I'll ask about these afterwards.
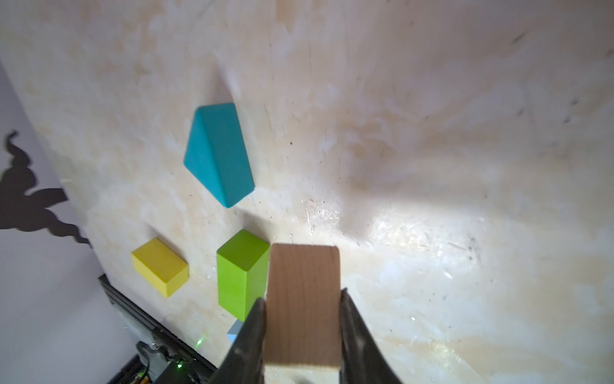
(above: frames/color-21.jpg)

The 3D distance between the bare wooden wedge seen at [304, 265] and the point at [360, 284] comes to eight centimetres.
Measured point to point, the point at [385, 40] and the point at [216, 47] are ten centimetres apart.
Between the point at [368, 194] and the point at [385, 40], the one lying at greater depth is the point at [368, 194].
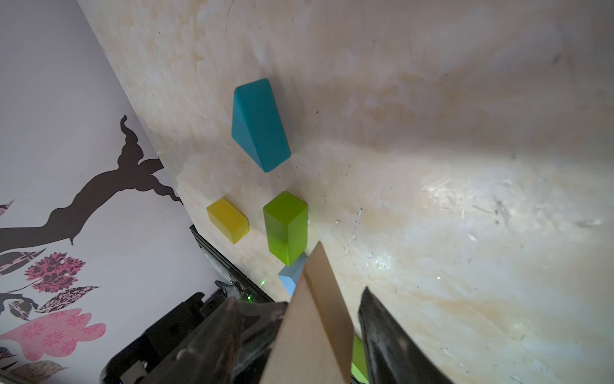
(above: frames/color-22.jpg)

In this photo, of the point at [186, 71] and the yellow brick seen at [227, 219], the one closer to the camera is the point at [186, 71].
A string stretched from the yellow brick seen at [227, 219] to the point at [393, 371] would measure twenty-eight centimetres.
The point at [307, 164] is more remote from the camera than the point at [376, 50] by seven centimetres.
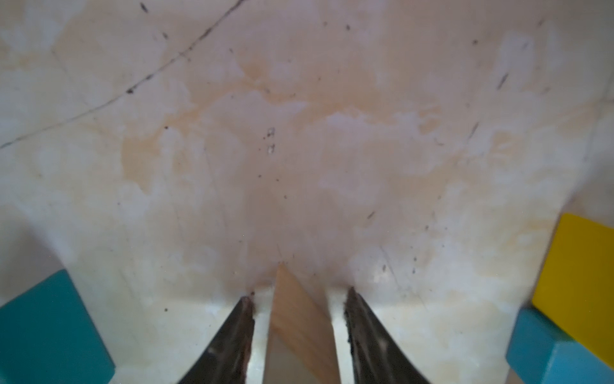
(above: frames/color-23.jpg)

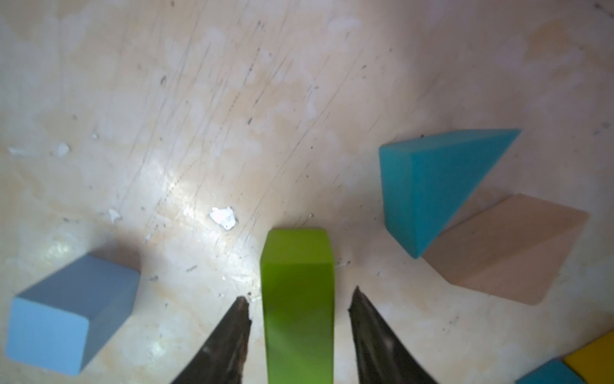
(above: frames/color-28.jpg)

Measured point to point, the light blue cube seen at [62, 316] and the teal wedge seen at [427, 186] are fifteen centimetres apart.
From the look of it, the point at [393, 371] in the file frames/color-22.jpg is six centimetres from the camera.
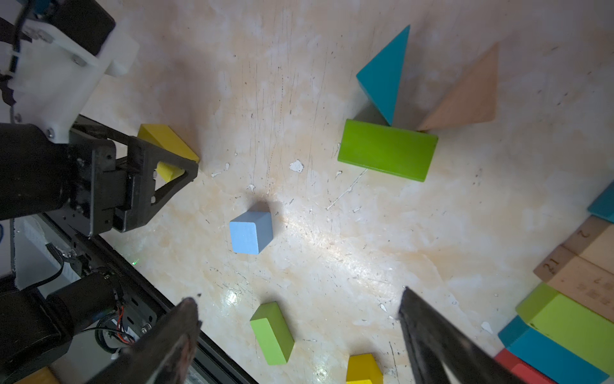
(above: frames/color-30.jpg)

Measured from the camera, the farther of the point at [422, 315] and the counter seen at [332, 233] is the counter seen at [332, 233].
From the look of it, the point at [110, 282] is thirty-two centimetres from the camera.
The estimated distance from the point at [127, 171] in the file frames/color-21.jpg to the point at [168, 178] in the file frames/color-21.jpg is eight centimetres.
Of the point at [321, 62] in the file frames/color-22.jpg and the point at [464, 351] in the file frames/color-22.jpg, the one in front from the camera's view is the point at [321, 62] in the file frames/color-22.jpg.
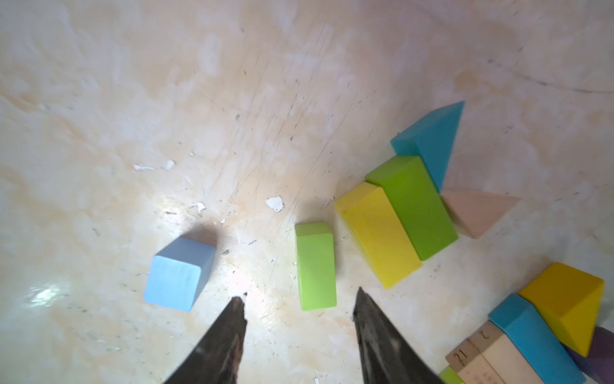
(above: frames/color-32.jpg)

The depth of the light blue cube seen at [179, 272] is thirteen centimetres.
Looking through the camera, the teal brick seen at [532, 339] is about seventeen centimetres away.
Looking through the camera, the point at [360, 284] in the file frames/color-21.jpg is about fourteen centimetres away.
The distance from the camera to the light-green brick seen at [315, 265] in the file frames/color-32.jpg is fifteen centimetres.
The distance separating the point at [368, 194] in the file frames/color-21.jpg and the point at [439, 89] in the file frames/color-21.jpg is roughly six centimetres.
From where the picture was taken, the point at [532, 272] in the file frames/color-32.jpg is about nineteen centimetres away.
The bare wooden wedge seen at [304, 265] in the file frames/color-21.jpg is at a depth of nine centimetres.
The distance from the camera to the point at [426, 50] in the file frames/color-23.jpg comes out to seven centimetres.
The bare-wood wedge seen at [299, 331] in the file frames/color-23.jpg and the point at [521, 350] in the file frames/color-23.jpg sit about ten centimetres from each other.
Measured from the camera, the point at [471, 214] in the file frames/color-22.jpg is eleven centimetres away.
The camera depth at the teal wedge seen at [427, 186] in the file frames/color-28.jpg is eight centimetres.
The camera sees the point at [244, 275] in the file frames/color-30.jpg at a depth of twenty-five centimetres.
